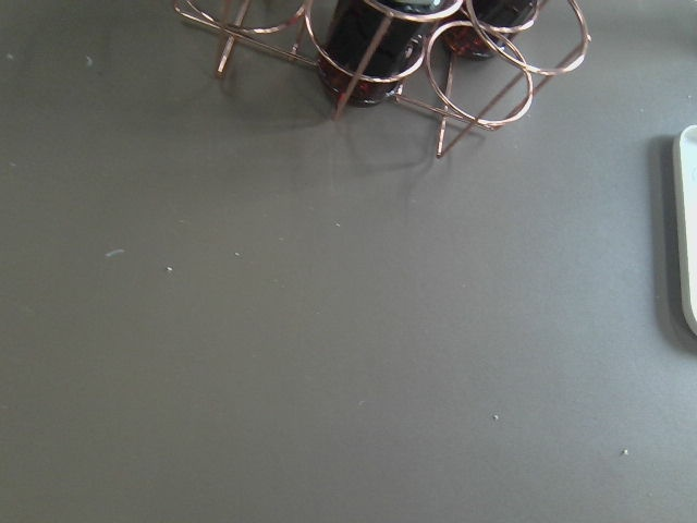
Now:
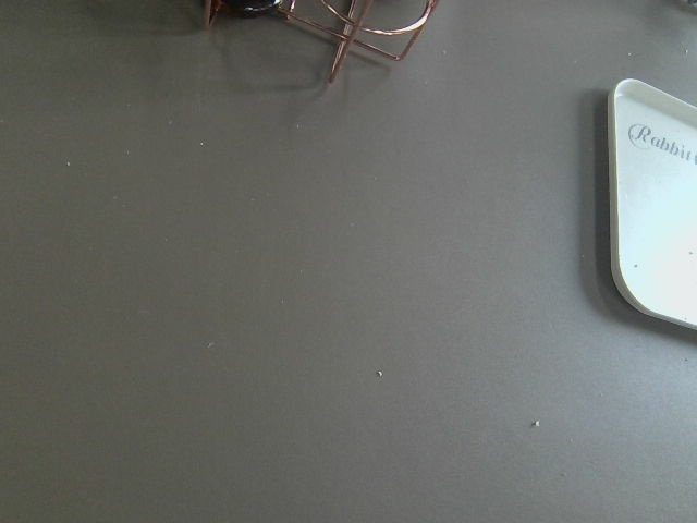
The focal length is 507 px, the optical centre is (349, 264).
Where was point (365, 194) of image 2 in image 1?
[472, 257]
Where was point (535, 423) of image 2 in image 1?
[624, 451]
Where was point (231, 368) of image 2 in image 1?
[380, 420]
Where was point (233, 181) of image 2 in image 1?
[366, 256]
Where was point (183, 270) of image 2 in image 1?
[335, 339]
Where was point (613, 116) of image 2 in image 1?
[680, 163]
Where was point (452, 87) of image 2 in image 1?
[537, 149]
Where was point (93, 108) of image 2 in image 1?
[251, 202]
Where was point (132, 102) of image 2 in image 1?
[280, 193]
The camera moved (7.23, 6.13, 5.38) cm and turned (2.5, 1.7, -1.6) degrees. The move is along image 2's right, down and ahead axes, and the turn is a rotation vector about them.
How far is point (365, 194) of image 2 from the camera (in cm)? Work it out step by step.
In image 1: (472, 257)
Lens distortion: small
Without the rotation = (472, 257) rotated by (-2.5, -1.7, 1.6) degrees = (456, 282)
Disparity in x = 456 − 365 = 91 px
Pixels from centre = 456 − 349 = 107 px
Depth = (focal length × move right − pixels from centre × move ahead) / disparity = (507 × 7.23 − 107 × 5.38) / 91 = (3665.61 − 575.66) / 91 = 3089.95 / 91 = 34.0 cm
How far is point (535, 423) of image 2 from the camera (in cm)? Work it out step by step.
In image 1: (624, 451)
Lens distortion: small
Without the rotation = (624, 451) rotated by (-2.5, -1.7, 1.6) degrees = (604, 481)
Disparity in x = 604 − 535 = 69 px
Pixels from centre = 604 − 349 = 255 px
Depth = (focal length × move right − pixels from centre × move ahead) / disparity = (507 × 7.23 − 255 × 5.38) / 69 = (3665.61 − 1371.9) / 69 = 2293.71 / 69 = 33.2 cm
